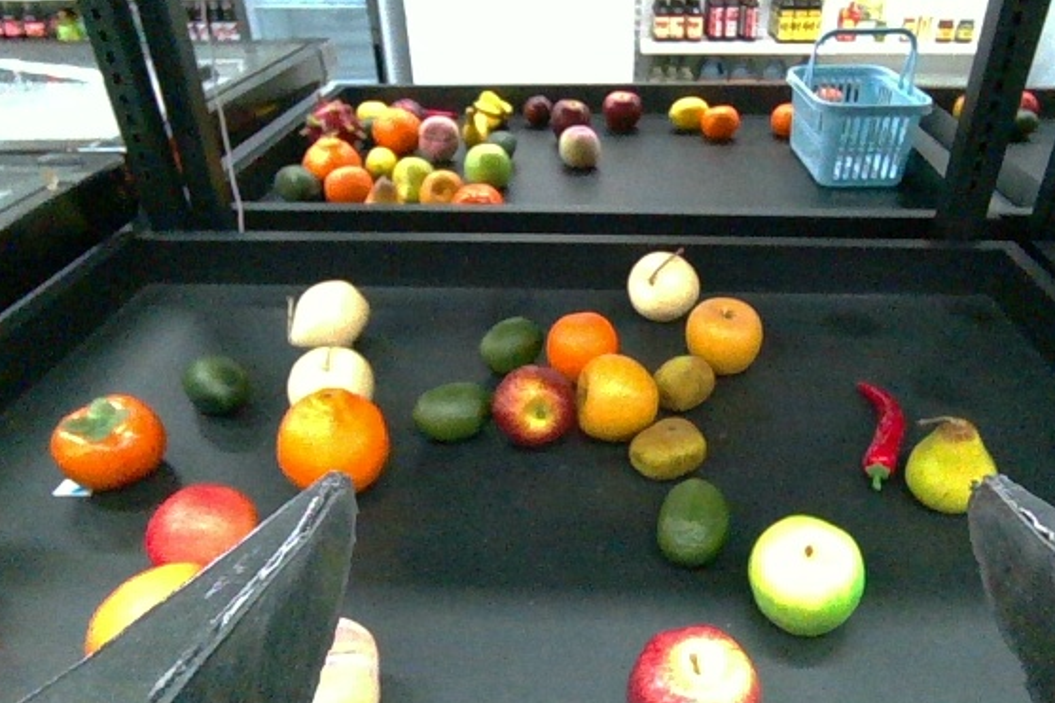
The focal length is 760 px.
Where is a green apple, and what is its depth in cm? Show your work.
Pixel: (807, 573)
Opposite edges: (753, 549), (858, 602)
Apparent size = sqrt((858 - 753)**2 + (602 - 549)**2) = 118 px
True size ~ 8.0 cm
Distance from the camera = focal length * true size / apparent size = 760 * 8.0 / 118 = 51.5 cm
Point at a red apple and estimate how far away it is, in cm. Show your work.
Pixel: (694, 696)
Opposite edges: (627, 698), (760, 698)
Apparent size = 760 - 627 = 133 px
True size ~ 8.1 cm
Distance from the camera = focal length * true size / apparent size = 760 * 8.1 / 133 = 46.3 cm
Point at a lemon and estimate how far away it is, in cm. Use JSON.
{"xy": [131, 597], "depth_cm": 48.4}
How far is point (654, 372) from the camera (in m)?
0.865
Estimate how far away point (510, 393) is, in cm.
71.9
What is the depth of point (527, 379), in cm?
72.2
